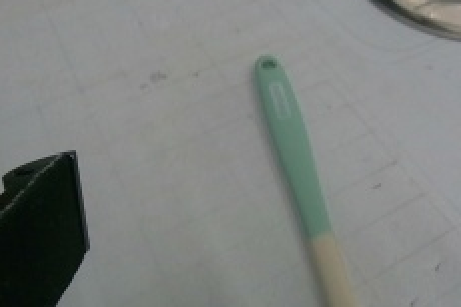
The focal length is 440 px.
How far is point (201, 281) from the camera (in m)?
0.176
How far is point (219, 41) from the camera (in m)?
0.253
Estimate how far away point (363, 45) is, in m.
0.249
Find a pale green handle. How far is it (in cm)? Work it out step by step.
Position in the image: (281, 111)
Edge pixels: (278, 150), (308, 140)
Size in pixels = √((308 − 278)² + (150 − 140)²) = 32 px
True size ≈ 1.6 cm
Distance from the camera = focal length × true size ÷ size in pixels = 440 × 1.6 ÷ 32 = 22.0 cm
